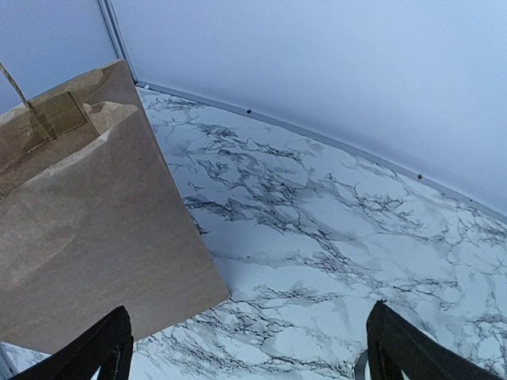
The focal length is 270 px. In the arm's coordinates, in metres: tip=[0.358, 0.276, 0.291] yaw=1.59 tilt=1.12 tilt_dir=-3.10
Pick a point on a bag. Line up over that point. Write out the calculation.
Bag: pixel (99, 237)
Going straight down, the gripper lands at: (261, 356)
Error right in the picture ≈ -0.103 m
Error up in the picture ≈ 0.060 m
Picture right, in the arm's axes = (cos(yaw), sin(yaw)) = (cos(1.59), sin(1.59)) = (-0.019, 1.000)
Picture up, in the arm's axes = (-sin(yaw), cos(yaw)) = (-1.000, -0.019)
Move = error right × picture right + error up × picture up = -0.103 × (-0.019, 1.000) + 0.060 × (-1.000, -0.019) = (-0.058, -0.104) m
Target = tip + move = (0.358, 0.276) + (-0.058, -0.104) = (0.300, 0.172) m
Distance to move = √((-0.058)² + (-0.104)²) = 0.119 m
Already lined up (within 0.02 m)? 0.119 ≥ 0.02, so no
